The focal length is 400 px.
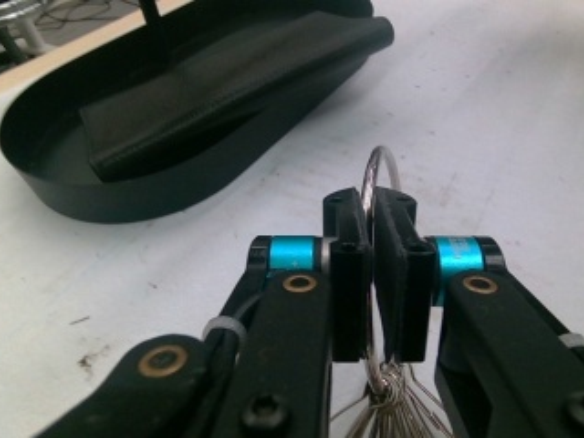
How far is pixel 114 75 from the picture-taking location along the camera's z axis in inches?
12.36

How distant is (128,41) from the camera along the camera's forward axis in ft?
1.027

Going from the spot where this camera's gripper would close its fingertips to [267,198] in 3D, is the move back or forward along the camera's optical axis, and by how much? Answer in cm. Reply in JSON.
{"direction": "forward", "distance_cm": 11.7}

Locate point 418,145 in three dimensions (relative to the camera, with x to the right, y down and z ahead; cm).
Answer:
(8.1, -4.7, 24.6)

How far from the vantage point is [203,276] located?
198 mm

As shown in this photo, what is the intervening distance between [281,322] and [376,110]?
23.8 centimetres

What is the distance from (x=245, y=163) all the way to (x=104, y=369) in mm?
128

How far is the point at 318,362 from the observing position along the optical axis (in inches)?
2.13

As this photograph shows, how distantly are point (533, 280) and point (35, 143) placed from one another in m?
0.304

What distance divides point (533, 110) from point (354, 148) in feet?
0.429

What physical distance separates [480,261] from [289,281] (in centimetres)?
4.0

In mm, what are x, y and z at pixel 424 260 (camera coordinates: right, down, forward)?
(26, 8, 76)

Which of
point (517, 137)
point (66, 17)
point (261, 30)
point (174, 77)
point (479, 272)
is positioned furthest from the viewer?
point (66, 17)

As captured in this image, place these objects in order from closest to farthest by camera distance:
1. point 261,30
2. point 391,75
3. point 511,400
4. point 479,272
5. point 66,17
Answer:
point 511,400
point 479,272
point 391,75
point 261,30
point 66,17

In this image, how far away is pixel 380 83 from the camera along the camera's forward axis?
0.297 metres

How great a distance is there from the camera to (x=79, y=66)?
29.4cm

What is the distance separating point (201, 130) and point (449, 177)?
5.59 inches

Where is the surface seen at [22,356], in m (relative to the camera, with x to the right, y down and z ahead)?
(-0.115, 0.059, 0.182)

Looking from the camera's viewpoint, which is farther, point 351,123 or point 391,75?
point 391,75

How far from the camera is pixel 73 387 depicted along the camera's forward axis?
0.557ft

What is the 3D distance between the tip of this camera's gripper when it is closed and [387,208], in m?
0.019

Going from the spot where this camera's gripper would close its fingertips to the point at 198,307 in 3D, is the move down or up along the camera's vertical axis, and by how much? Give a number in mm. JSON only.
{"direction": "down", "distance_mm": 33}

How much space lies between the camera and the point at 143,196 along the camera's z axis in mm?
213

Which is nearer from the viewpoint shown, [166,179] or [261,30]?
[166,179]

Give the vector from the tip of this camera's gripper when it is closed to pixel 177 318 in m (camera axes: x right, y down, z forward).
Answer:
(-0.072, 0.038, 0.073)

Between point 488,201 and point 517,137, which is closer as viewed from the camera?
point 488,201

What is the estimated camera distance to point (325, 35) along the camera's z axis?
0.817 feet
